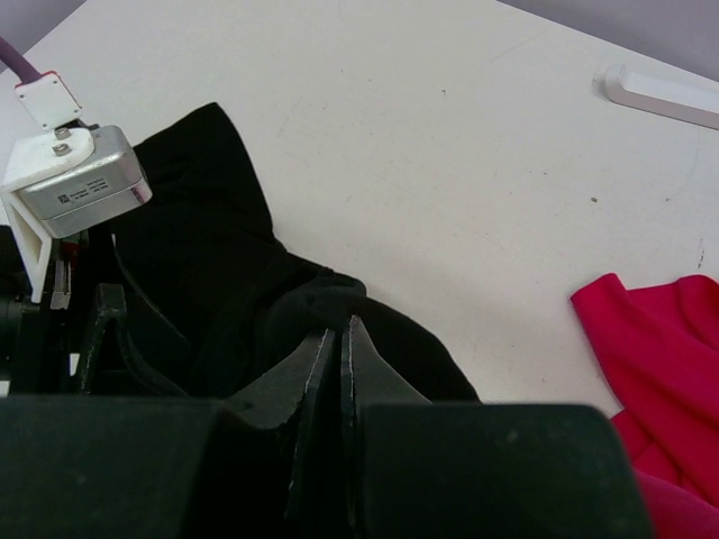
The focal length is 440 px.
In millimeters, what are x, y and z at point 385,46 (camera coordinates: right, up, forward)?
(32, 285, 543)

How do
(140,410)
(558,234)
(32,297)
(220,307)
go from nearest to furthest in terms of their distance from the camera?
(140,410), (32,297), (220,307), (558,234)

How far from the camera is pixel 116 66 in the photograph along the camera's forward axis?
0.555 m

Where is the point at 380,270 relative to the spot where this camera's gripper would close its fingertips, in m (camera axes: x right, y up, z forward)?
(0.026, 0.022, 0.284)

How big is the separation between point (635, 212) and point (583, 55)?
21.5 centimetres

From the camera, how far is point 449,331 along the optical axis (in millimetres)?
408

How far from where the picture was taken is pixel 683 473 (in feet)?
1.123

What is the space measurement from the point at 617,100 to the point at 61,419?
0.590 metres

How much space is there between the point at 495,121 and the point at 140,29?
47.7 centimetres

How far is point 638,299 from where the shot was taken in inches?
15.91

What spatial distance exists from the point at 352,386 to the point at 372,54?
1.775 feet

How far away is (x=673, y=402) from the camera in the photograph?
352mm

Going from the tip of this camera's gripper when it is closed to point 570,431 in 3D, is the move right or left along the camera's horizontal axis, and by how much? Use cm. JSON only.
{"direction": "right", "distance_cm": 2.2}

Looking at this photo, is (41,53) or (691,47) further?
(41,53)

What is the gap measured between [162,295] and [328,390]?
1.183 ft

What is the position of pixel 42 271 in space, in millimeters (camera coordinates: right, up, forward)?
(-133, 2, 182)

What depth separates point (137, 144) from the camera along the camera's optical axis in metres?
0.506

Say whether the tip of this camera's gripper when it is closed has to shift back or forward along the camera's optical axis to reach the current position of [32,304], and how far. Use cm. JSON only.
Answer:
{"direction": "forward", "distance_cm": 3.6}

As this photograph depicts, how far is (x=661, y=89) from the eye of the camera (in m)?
0.475

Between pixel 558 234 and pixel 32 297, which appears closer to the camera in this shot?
pixel 32 297

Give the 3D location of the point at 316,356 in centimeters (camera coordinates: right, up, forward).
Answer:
(-1.0, -1.9, 10.5)

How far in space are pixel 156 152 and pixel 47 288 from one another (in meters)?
0.358

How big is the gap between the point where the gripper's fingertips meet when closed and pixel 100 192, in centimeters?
11.4

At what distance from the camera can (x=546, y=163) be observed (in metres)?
0.469

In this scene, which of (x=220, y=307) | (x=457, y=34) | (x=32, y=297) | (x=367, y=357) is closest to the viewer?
(x=367, y=357)

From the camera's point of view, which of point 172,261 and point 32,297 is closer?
point 32,297

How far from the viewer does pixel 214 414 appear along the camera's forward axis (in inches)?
1.32
